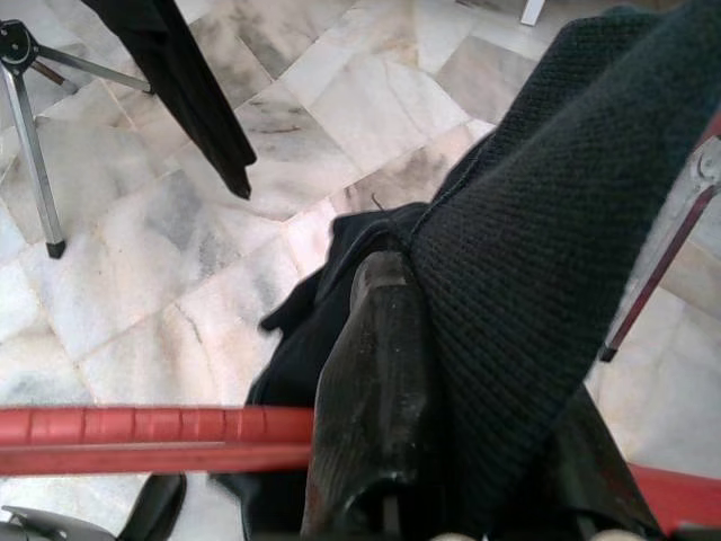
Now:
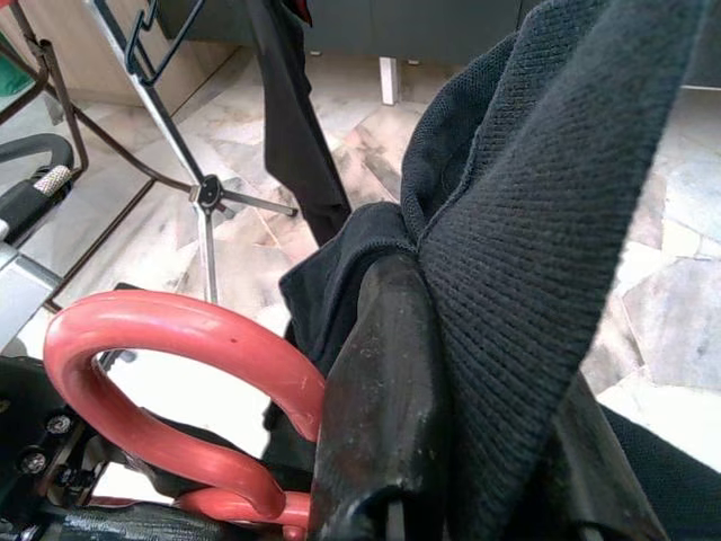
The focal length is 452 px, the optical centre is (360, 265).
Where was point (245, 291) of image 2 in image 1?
[94, 181]
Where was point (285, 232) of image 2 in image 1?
[142, 113]
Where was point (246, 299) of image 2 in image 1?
[95, 190]
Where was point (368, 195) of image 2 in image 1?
[243, 72]
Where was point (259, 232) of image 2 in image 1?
[110, 112]
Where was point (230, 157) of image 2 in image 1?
[69, 16]
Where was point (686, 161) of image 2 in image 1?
hidden
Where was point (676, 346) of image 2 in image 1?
hidden
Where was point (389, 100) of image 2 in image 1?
out of view
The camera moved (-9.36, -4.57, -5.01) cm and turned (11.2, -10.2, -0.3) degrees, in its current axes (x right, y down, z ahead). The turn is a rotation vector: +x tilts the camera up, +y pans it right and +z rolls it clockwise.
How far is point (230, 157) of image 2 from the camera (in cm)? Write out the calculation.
Match in image 1: (69, 16)
Lens distortion: small
Corrected for the turn = (69, 16) rotated by (-11.2, 10.2, 0.3) degrees = (190, 136)
Shift in x = 190 - 230 = -40 px
Pixels from centre = 190 - 360 = -170 px
Depth = (focal length * move right - pixels from centre * move ahead) / shift = (452 * (-9.36) - (-170) * (-5.01)) / (-40) = (-4230.72 - 851.7) / (-40) = -5082.42 / (-40) = 127.1 cm
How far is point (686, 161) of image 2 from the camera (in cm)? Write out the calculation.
Match in image 1: hidden, so can't triangulate
Estimated depth ≈ 107.1 cm
